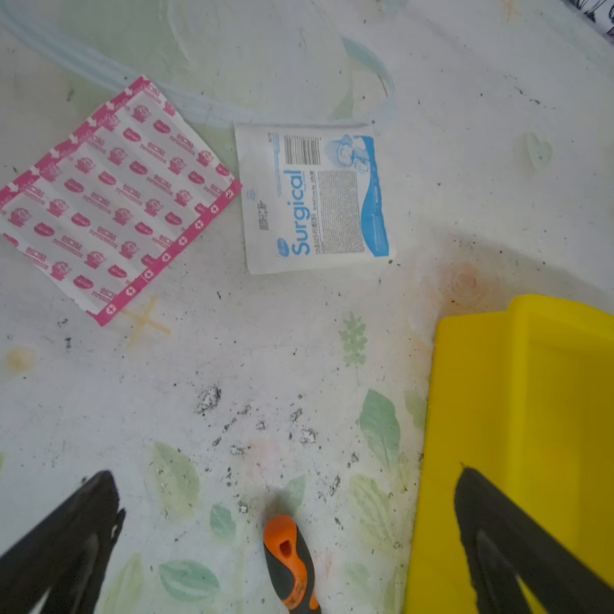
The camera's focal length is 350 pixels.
**Question:** Are my finger tips less than 70 mm off from the screwdriver at (285, 548)? Reply YES or NO.
**Answer:** NO

